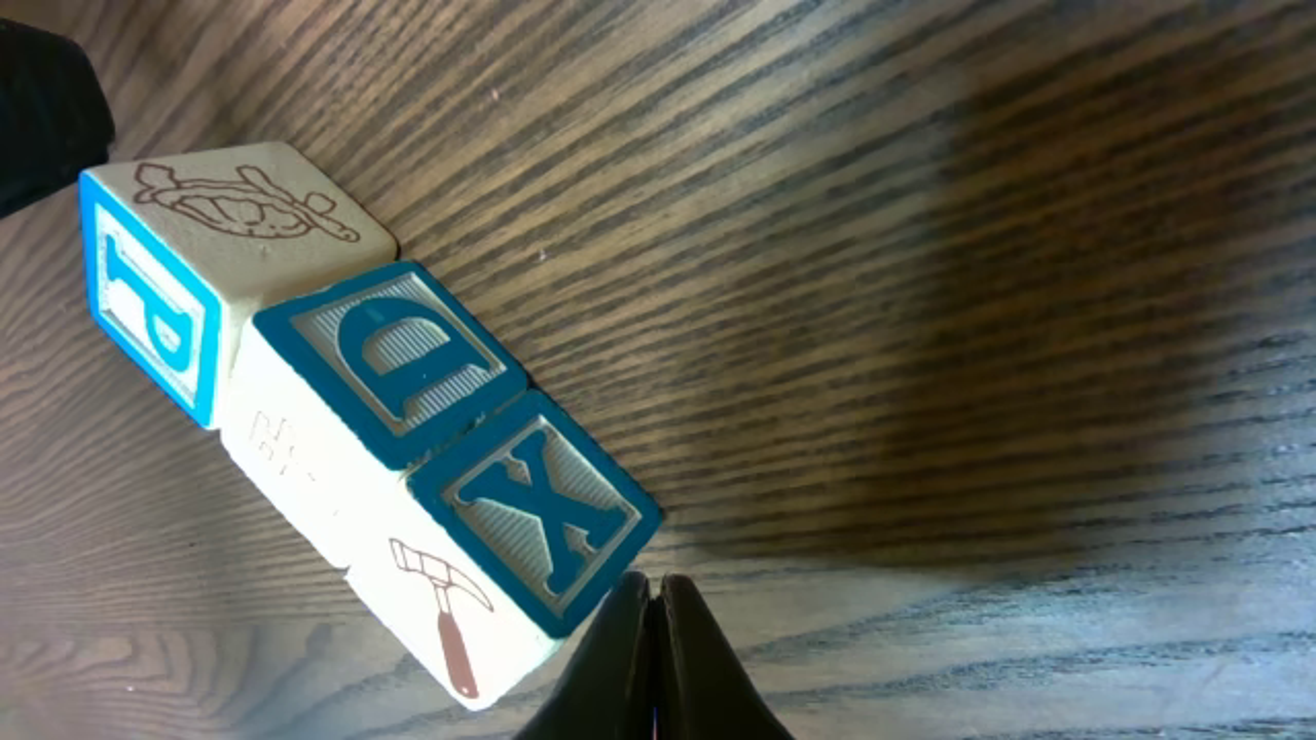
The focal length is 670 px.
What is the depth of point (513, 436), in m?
0.10
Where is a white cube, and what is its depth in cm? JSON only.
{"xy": [227, 229], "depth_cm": 9.3}
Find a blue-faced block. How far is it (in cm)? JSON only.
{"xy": [541, 506], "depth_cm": 9.4}
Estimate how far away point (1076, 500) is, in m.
0.07
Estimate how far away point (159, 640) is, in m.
0.27
